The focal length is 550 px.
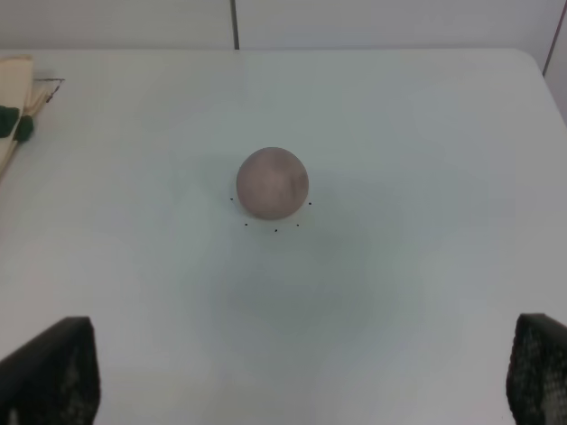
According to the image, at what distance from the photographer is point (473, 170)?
1.817 feet

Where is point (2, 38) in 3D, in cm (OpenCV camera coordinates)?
(-37.4, -23.2, 74.1)

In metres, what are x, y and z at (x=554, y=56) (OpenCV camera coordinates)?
(0.353, -0.204, 0.722)

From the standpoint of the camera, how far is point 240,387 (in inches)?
15.42

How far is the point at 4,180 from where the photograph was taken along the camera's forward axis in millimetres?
542

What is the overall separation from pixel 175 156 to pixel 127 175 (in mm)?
52

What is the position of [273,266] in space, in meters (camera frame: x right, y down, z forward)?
(-0.009, 0.046, 0.468)

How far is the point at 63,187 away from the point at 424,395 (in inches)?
14.81

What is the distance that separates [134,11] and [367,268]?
0.470 m

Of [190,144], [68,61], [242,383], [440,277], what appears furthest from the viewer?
[68,61]

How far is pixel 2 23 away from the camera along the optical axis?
28.60 inches

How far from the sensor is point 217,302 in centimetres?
44.2

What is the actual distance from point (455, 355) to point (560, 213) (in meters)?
0.195

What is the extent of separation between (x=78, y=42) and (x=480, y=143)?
53.0 cm

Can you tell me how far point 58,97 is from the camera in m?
0.646

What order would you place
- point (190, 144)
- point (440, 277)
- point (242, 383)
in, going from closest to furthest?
point (242, 383), point (440, 277), point (190, 144)

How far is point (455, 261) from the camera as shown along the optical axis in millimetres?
472

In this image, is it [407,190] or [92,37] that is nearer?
[407,190]

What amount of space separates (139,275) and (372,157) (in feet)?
0.854

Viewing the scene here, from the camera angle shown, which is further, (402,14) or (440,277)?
(402,14)

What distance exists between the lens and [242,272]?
464mm

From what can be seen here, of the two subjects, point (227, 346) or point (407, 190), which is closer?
point (227, 346)

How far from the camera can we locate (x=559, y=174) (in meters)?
0.550
